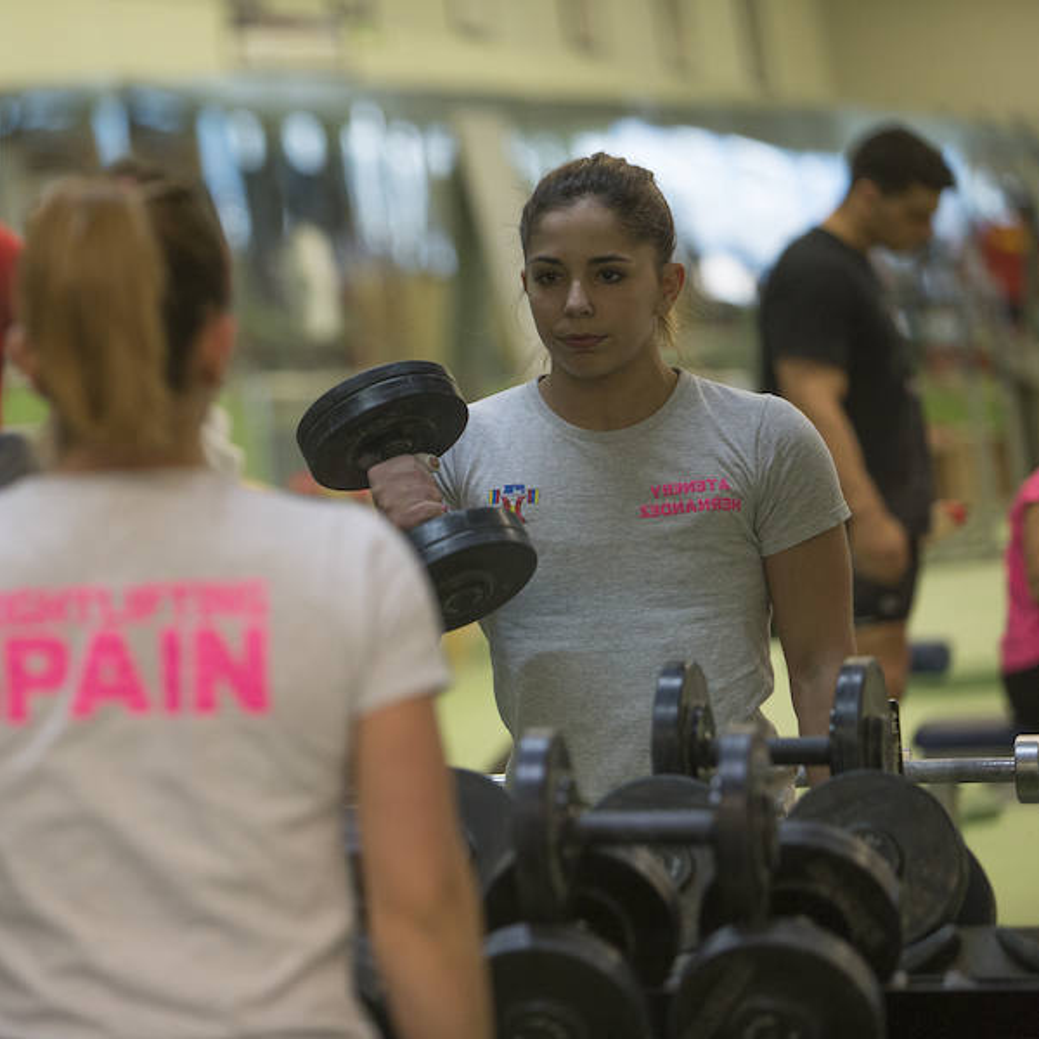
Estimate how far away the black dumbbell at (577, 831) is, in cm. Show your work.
Opposite edges: (554, 732), (554, 1038)
True span ≈ 26.7 cm
Apparent span = 1038 - 732 = 306 px
Focal length ≈ 3980 px
Depth = focal length × true span / apparent span = 3980 × 26.7 / 306 = 347.3 cm
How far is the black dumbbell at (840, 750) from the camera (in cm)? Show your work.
Opposite edges: (652, 720), (897, 717)
True span ≈ 25.8 cm
Apparent span = √((897 - 652)² + (720 - 717)²) = 245 px
Depth = focal length × true span / apparent span = 3980 × 25.8 / 245 = 419.1 cm
